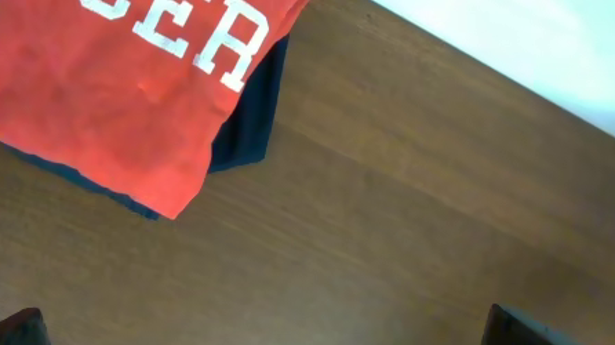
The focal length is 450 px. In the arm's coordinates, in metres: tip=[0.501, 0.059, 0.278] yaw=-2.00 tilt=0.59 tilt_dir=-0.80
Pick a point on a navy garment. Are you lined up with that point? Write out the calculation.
Navy garment: at (247, 130)
Spot straight below the gripper: (187, 242)
Offset right in the picture ≈ 0.046 m
Offset up in the picture ≈ 0.094 m
Picture right, in the arm's axes = (cos(yaw), sin(yaw)) = (cos(-2.00), sin(-2.00)) = (-0.416, -0.909)
Picture up, in the arm's axes = (-sin(yaw), cos(yaw)) = (0.909, -0.416)
Move = offset right × picture right + offset up × picture up = 0.046 × (-0.416, -0.909) + 0.094 × (0.909, -0.416) = (0.066, -0.081) m
Goal = tip + move = (0.501, 0.059) + (0.066, -0.081) = (0.567, -0.022) m
Length of the move = √(0.066² + (-0.081)²) = 0.104 m
Lined up (within 0.02 m)? 0.104 ≥ 0.02, so no
